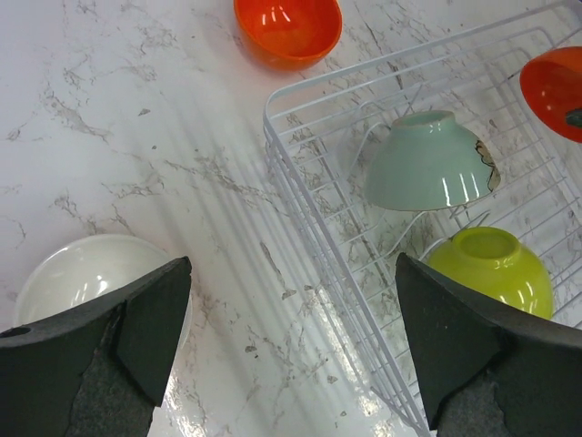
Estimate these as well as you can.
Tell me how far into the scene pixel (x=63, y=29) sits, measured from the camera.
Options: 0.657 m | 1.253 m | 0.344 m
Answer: 0.344 m
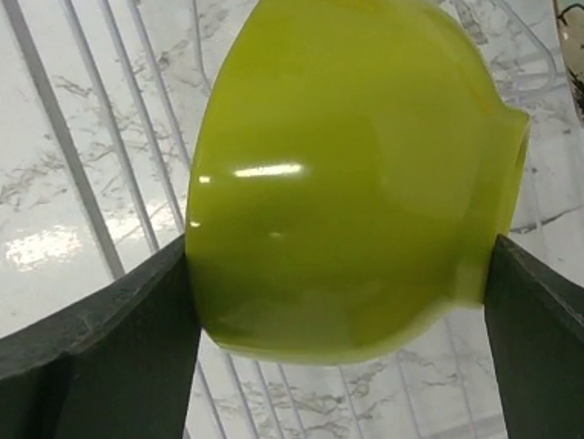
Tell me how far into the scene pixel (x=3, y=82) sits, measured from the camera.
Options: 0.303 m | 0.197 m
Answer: 0.303 m
